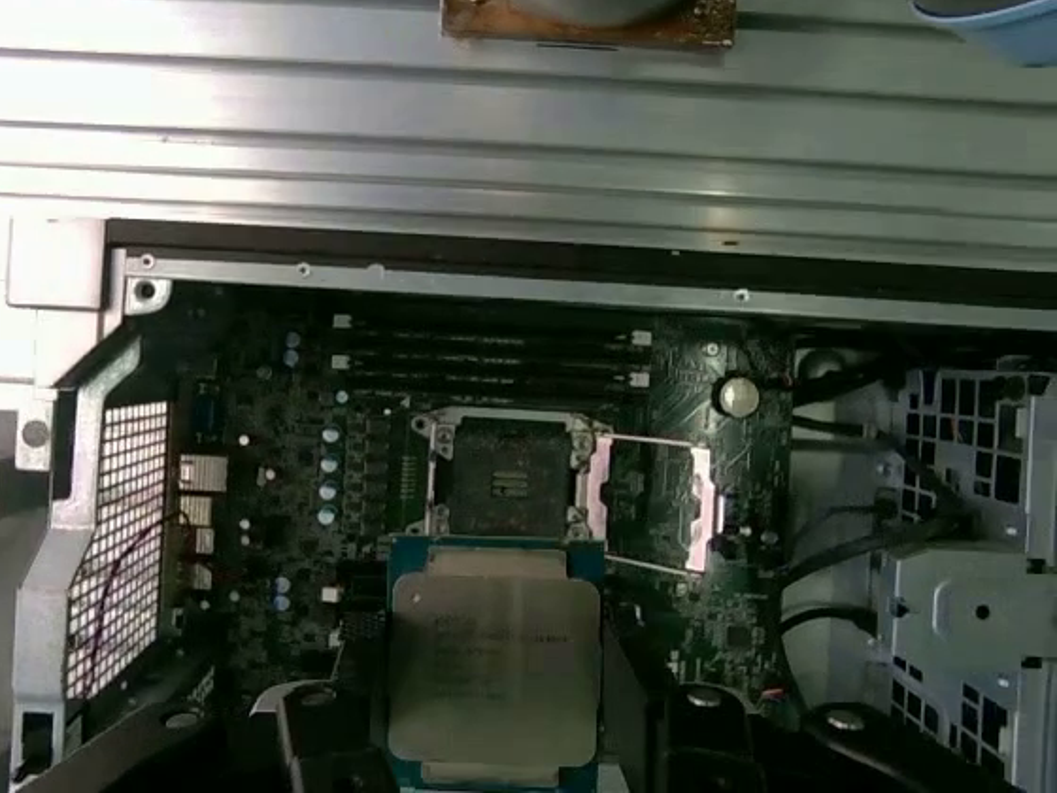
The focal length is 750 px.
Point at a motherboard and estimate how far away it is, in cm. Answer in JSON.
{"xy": [370, 420], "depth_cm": 37.8}
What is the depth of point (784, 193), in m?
0.409
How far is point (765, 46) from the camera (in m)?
0.409
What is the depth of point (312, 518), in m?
0.382
